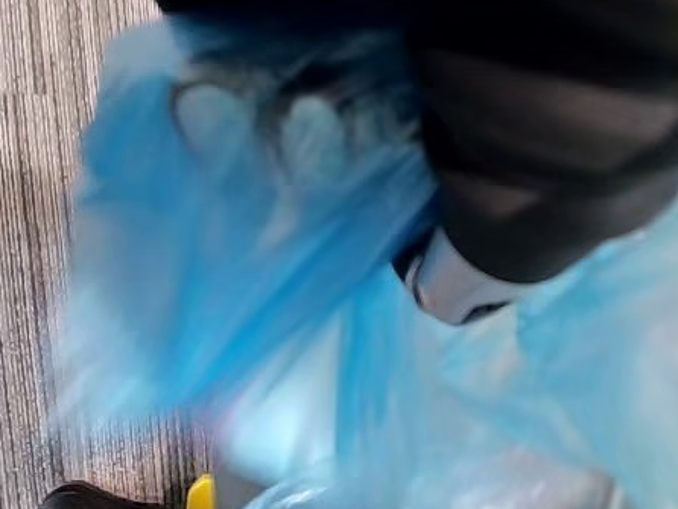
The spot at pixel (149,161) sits 4.3 in from the camera.
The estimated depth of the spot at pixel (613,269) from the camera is 6.0 in.
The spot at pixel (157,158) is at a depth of 4.2 in.
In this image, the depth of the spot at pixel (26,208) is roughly 21.4 in.
